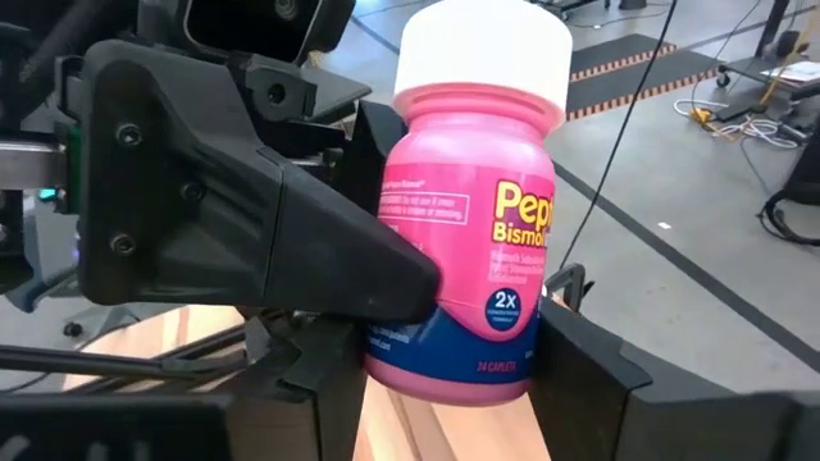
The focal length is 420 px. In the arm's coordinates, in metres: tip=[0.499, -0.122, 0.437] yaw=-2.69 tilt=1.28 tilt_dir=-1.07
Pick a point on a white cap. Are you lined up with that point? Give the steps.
White cap: at (491, 42)
Where the gripper would land, going straight down: (446, 302)
Offset right in the image ~ 0.016 m
Offset up in the image ~ 0.011 m
Image right, in the arm's axes = (cos(yaw), sin(yaw)) = (cos(-2.69), sin(-2.69)) = (-0.900, -0.436)
Image up, in the arm's axes = (-sin(yaw), cos(yaw)) = (0.436, -0.900)
Move = offset right * image right + offset up * image up = 0.016 * (-0.900, -0.436) + 0.011 * (0.436, -0.900) = (-0.010, -0.017) m
New position = tip + move = (0.499, -0.122) + (-0.010, -0.017) = (0.489, -0.139) m
Distance to move = sqrt((-0.010)**2 + (-0.017)**2) = 0.01972 m
Lined up (within 0.02 m)? 0.01972 < 0.02, so yes
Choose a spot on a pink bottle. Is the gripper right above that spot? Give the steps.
Pink bottle: at (482, 74)
Where the gripper would land, going straight down: (446, 302)
Offset right in the image ~ 0.013 m
Offset up in the image ~ 0.007 m
Image right, in the arm's axes = (cos(yaw), sin(yaw)) = (cos(-2.69), sin(-2.69)) = (-0.900, -0.436)
Image up, in the arm's axes = (-sin(yaw), cos(yaw)) = (0.436, -0.900)
Move = offset right * image right + offset up * image up = 0.013 * (-0.900, -0.436) + 0.007 * (0.436, -0.900) = (-0.009, -0.012) m
New position = tip + move = (0.499, -0.122) + (-0.009, -0.012) = (0.490, -0.134) m
Distance to move = sqrt((-0.009)**2 + (-0.012)**2) = 0.015 m
Lined up (within 0.02 m)? 0.015 < 0.02, so yes
